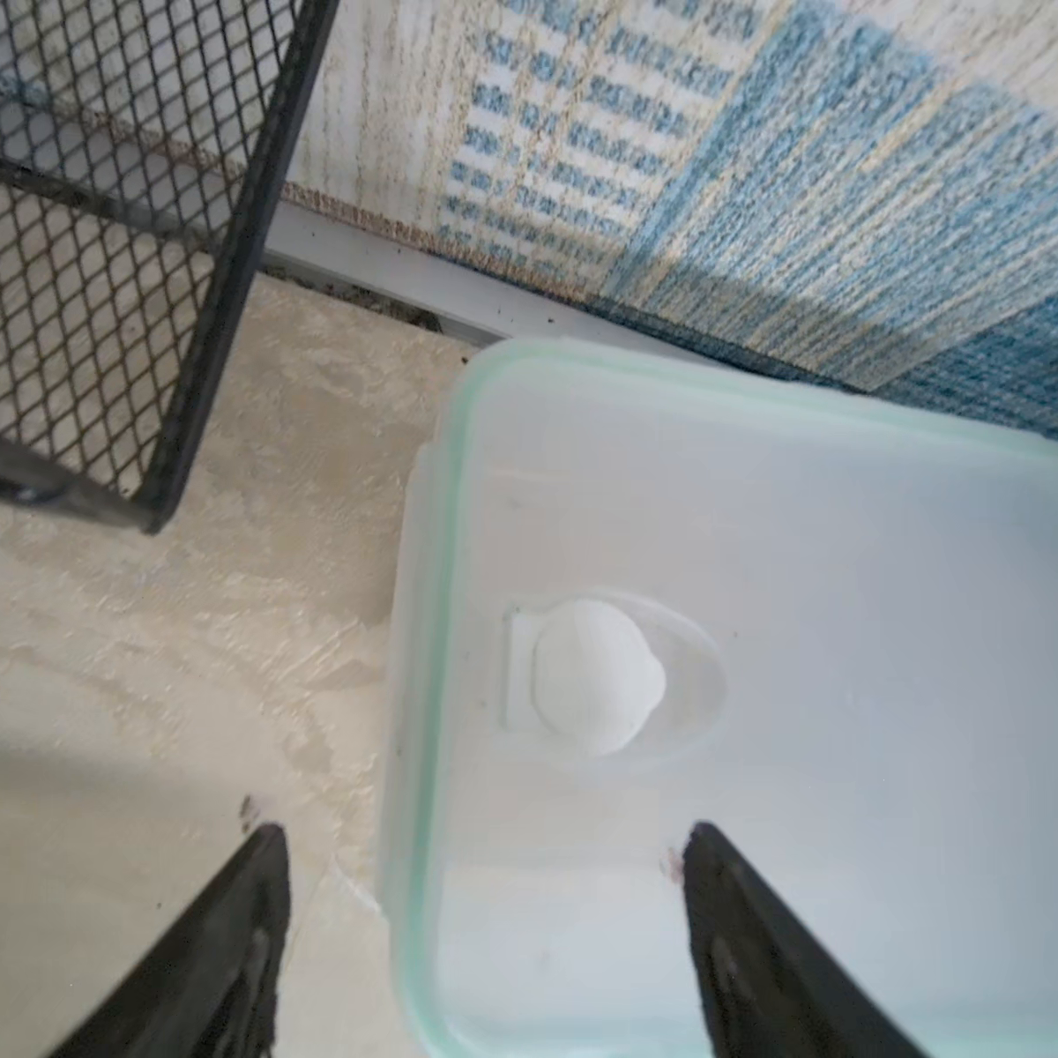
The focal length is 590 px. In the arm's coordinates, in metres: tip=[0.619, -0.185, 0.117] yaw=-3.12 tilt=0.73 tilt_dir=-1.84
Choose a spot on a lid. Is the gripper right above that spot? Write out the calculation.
Lid: pixel (861, 563)
Going straight down, the gripper lands at: (417, 760)
Offset right in the image ~ 0.093 m
Offset up in the image ~ 0.048 m
Image right, in the arm's axes = (cos(yaw), sin(yaw)) = (cos(-3.12), sin(-3.12)) = (-1.000, -0.022)
Image up, in the arm's axes = (-sin(yaw), cos(yaw)) = (0.022, -1.000)
Move = offset right * image right + offset up * image up = 0.093 * (-1.000, -0.022) + 0.048 * (0.022, -1.000) = (-0.092, -0.050) m
Target = tip + move = (0.619, -0.185) + (-0.092, -0.050) = (0.527, -0.235) m
Length of the move = sqrt((-0.092)**2 + (-0.050)**2) = 0.105 m
Lined up (within 0.02 m)? 0.105 >= 0.02, so no
